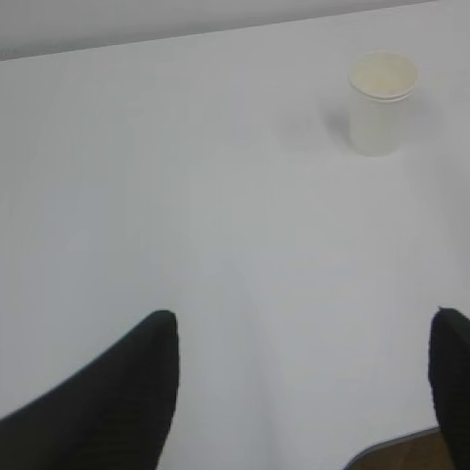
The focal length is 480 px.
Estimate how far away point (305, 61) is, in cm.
61.8
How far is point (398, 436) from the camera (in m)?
0.335
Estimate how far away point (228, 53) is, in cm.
63.0
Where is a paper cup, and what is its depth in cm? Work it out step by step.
Pixel: (384, 77)
Endpoints: (362, 153), (390, 51)
Apparent size = sqrt((390 - 362)^2 + (153 - 51)^2) = 106 px
Physical size: about 10.2 cm
Distance = focal length * physical size / apparent size = 480 * 10.2 / 106 = 46.2 cm
